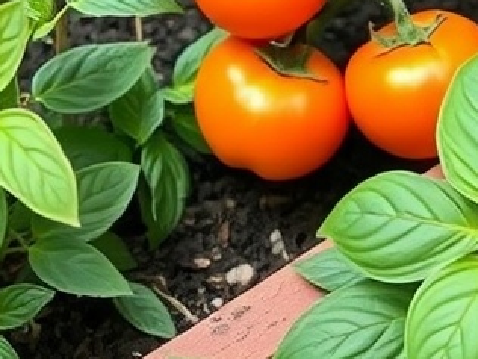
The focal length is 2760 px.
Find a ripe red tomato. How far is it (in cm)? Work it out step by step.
Location: (270, 109)
Endpoints: (194, 84), (345, 134)
Apparent span = sqrt((345 - 194)^2 + (134 - 84)^2) = 159 px
True span: about 7.0 cm
Distance from the camera = focal length * true span / apparent span = 2760 * 7.0 / 159 = 121.5 cm
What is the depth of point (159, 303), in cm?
119.8
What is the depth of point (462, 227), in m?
1.087
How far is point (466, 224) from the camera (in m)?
1.090
